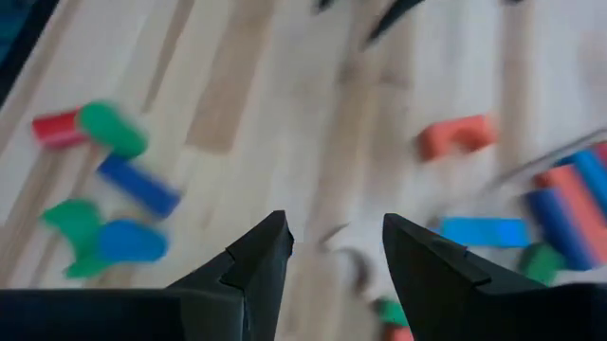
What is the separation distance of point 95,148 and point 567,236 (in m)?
0.442

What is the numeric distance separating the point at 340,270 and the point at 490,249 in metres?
0.143

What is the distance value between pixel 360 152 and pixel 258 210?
0.115 m

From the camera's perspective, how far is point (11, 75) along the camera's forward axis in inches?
12.23

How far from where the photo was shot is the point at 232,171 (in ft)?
0.973

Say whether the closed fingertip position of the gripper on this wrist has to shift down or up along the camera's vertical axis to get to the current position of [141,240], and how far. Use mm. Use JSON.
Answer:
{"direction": "down", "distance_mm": 31}

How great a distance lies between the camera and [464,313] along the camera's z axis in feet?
0.201

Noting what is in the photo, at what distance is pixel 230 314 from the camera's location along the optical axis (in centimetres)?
5.1

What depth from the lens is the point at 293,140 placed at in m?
0.309

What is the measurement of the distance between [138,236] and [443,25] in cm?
37.9

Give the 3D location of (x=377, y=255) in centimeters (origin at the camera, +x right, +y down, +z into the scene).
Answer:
(6.2, 7.6, 28.2)

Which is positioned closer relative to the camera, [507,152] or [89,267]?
[89,267]

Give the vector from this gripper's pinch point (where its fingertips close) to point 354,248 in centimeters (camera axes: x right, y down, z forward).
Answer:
(3.1, 5.2, 17.3)

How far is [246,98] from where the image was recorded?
0.319m

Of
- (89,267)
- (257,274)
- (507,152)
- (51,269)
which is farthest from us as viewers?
(507,152)

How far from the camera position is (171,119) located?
308mm

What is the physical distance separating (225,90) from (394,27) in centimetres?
20.4

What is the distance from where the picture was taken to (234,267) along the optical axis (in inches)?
2.60

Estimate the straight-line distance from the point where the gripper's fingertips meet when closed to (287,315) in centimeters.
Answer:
18.9

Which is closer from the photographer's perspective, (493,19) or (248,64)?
(248,64)

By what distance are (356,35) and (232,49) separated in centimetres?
13.8

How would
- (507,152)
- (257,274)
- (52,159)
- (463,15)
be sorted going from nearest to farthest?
1. (257,274)
2. (52,159)
3. (507,152)
4. (463,15)

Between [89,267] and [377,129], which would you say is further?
[377,129]

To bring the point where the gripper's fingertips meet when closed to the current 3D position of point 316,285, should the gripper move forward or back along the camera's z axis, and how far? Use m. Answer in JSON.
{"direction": "forward", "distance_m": 0.163}

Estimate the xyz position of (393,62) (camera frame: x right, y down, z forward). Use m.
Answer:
(0.093, -0.121, 0.341)

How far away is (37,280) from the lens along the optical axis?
0.260 metres

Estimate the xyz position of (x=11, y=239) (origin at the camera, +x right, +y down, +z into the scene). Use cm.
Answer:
(-26.0, 5.9, 26.8)
